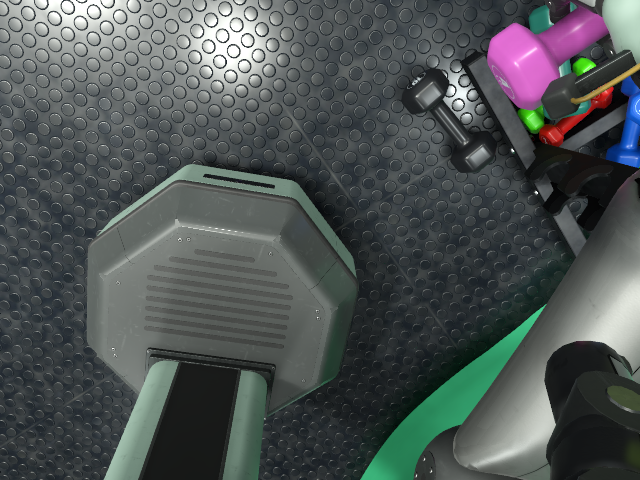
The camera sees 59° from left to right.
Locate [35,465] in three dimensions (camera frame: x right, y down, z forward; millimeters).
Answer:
(-782, 620, 1545)

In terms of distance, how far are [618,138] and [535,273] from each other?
0.347m

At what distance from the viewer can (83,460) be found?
60.68 inches

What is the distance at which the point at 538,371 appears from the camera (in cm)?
34.1

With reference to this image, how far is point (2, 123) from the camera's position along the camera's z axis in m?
1.165

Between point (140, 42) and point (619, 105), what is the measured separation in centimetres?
95.7

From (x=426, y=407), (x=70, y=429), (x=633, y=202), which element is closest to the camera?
(x=633, y=202)

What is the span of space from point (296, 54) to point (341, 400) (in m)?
0.871

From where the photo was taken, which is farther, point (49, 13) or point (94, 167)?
point (94, 167)

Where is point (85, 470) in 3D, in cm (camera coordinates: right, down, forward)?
(-64.8, 63.7, 155.4)

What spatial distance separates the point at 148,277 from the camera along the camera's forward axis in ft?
3.370

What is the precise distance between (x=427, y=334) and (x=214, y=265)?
2.036 ft

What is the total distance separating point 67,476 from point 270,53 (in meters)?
1.272

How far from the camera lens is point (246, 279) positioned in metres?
1.033

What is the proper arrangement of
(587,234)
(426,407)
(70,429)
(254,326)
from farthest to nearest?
(70,429) > (426,407) > (587,234) > (254,326)

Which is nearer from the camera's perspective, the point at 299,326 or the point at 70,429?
the point at 299,326

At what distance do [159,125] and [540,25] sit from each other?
2.532 ft

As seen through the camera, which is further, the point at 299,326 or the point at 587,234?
the point at 587,234

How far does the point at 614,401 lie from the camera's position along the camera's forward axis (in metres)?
0.112

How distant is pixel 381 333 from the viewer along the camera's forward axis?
54.73 inches

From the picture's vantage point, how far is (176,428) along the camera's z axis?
0.924m

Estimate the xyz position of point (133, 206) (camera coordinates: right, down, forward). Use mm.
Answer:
(-376, -68, 1133)

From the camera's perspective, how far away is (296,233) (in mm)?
1040
